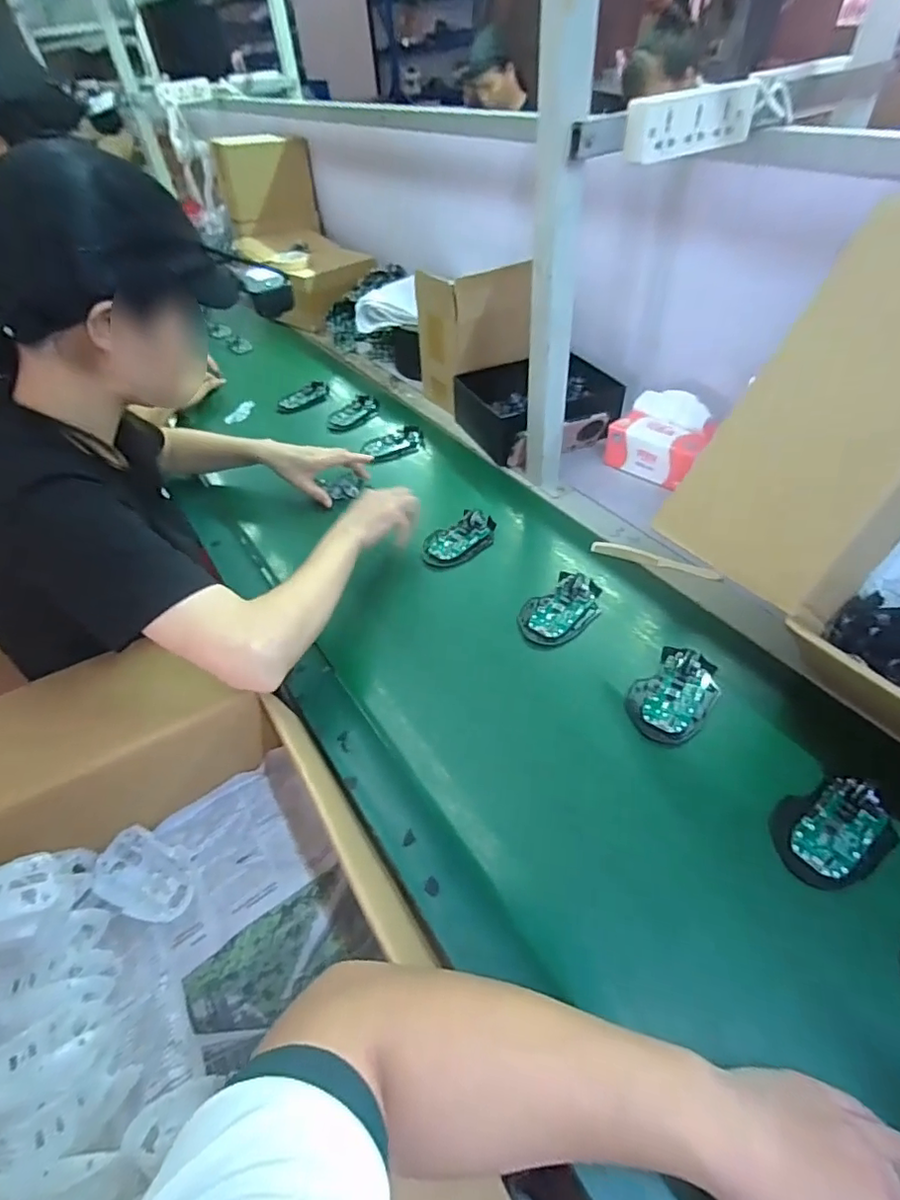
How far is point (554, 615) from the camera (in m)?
0.667
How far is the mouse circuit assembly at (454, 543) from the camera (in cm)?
78.7
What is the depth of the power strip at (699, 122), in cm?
60.4
